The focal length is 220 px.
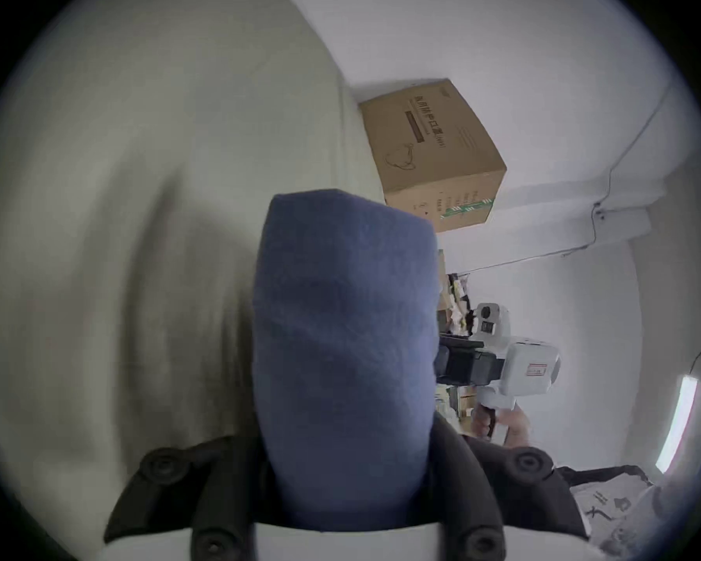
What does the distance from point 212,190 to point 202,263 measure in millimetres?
42

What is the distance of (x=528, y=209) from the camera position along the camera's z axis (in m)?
1.988

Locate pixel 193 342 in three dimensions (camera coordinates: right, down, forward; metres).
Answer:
(-0.065, 0.025, 0.075)

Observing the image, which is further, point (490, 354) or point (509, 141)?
point (509, 141)

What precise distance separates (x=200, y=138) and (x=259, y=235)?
0.071m

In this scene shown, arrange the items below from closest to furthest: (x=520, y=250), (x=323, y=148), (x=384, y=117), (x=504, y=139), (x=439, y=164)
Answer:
(x=323, y=148)
(x=439, y=164)
(x=384, y=117)
(x=504, y=139)
(x=520, y=250)

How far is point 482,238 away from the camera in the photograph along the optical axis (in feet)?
8.814

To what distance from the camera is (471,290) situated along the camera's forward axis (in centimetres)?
291.7

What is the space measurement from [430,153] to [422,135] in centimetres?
10.7

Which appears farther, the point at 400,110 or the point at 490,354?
the point at 400,110

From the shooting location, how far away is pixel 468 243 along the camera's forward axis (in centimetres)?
274.3

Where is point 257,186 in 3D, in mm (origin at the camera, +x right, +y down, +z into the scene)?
(-63, -64, 134)

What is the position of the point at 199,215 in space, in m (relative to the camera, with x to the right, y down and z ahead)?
(-0.073, -0.033, 0.089)

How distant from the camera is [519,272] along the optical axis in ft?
8.727

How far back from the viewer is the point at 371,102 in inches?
34.82

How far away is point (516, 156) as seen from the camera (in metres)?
1.277

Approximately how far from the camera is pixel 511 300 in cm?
266.8

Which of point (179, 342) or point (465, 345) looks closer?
point (179, 342)

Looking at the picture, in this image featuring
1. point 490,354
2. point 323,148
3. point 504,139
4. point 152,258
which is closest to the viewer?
point 152,258

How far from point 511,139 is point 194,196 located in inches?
73.83

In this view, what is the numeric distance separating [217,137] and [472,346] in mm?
289

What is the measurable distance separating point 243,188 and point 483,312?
0.948 ft

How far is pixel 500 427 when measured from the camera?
20.9cm
